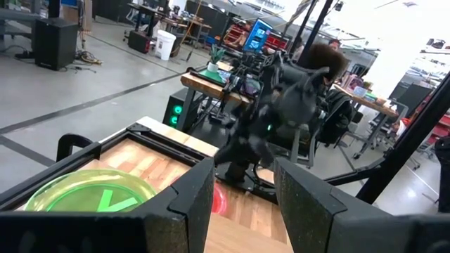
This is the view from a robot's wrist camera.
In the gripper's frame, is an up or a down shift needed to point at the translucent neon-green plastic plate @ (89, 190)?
down
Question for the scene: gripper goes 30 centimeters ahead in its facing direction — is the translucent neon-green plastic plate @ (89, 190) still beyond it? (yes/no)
no
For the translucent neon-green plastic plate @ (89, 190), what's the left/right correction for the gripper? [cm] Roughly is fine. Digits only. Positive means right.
-20
